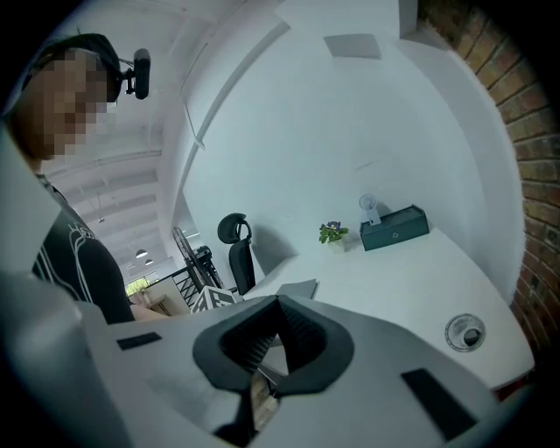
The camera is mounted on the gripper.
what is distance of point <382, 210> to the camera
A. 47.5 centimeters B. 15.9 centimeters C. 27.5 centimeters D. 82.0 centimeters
A
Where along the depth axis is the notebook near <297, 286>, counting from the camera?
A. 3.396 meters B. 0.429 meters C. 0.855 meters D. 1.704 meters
B
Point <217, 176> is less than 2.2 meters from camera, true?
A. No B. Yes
B
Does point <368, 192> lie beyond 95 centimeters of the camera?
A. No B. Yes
A
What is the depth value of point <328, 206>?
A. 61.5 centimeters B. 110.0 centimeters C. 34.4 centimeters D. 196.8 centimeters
A
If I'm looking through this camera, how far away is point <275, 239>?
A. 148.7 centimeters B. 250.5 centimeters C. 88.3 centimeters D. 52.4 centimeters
C
